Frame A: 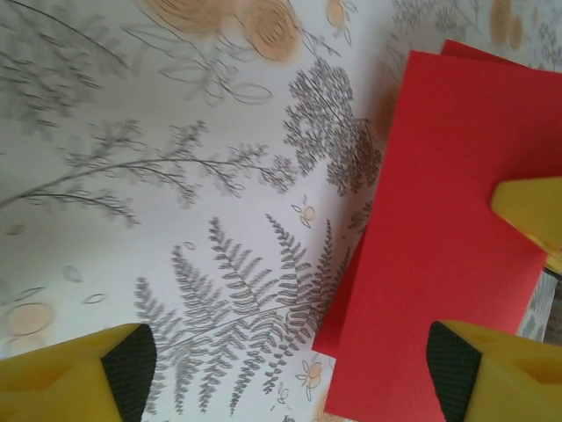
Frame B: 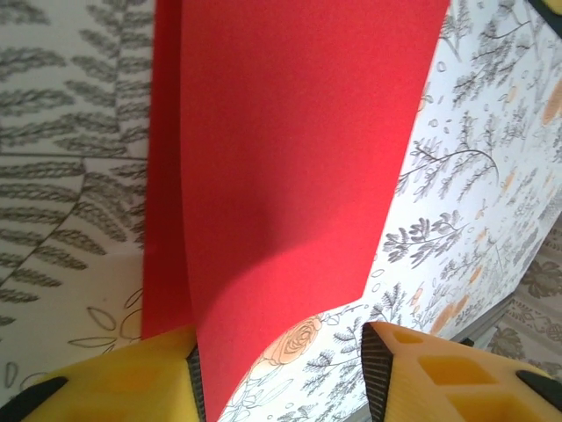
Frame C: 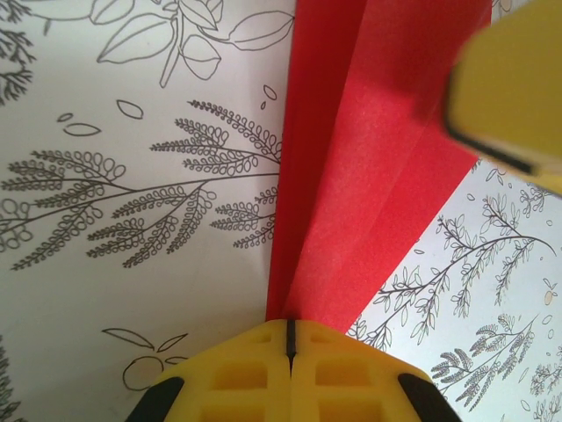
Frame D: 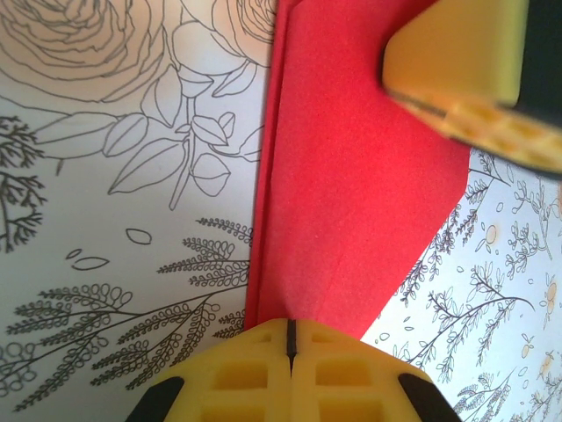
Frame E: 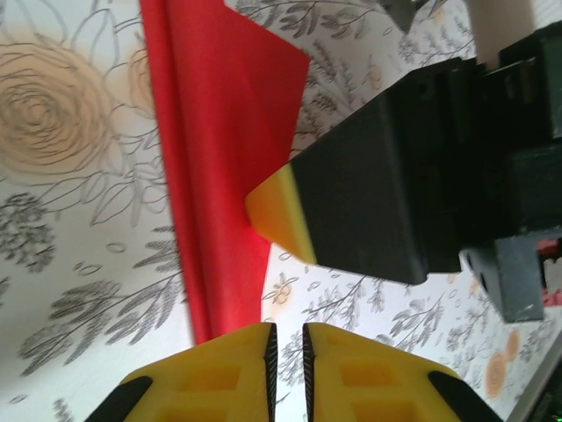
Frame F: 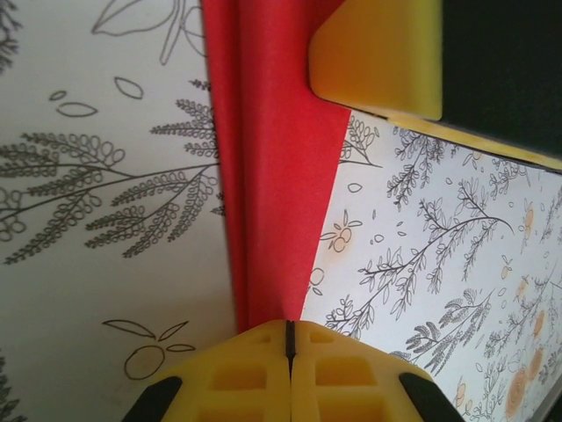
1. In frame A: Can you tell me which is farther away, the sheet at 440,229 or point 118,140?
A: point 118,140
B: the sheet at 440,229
B: the sheet at 440,229
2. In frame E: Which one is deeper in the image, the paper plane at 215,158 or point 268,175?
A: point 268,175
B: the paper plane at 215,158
A: point 268,175
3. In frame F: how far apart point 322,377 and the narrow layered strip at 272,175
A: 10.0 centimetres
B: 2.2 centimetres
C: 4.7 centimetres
C: 4.7 centimetres
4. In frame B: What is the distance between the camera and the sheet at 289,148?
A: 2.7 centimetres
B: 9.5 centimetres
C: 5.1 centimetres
B: 9.5 centimetres
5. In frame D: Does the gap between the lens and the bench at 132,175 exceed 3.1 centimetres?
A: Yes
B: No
A: Yes
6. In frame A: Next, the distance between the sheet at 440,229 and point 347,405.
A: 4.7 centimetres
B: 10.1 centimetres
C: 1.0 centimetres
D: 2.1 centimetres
B: 10.1 centimetres
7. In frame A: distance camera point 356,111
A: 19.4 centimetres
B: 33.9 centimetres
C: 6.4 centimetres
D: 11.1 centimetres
A: 19.4 centimetres
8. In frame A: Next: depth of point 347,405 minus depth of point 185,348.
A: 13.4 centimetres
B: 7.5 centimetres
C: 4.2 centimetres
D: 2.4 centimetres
D: 2.4 centimetres
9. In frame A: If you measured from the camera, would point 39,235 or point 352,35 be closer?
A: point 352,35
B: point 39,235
B: point 39,235
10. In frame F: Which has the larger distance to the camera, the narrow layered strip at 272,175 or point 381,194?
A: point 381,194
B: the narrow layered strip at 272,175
A: point 381,194
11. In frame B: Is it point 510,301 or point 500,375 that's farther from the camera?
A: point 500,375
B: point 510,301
B: point 510,301
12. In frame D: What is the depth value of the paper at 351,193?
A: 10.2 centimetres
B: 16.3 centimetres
A: 10.2 centimetres
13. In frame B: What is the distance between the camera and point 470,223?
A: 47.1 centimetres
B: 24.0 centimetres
B: 24.0 centimetres
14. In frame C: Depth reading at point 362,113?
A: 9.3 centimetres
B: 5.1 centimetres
A: 9.3 centimetres
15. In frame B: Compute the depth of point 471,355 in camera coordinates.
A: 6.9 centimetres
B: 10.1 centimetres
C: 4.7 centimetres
A: 6.9 centimetres
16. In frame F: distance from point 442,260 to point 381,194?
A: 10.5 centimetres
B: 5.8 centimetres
B: 5.8 centimetres
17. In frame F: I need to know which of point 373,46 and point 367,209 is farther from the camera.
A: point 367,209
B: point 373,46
A: point 367,209
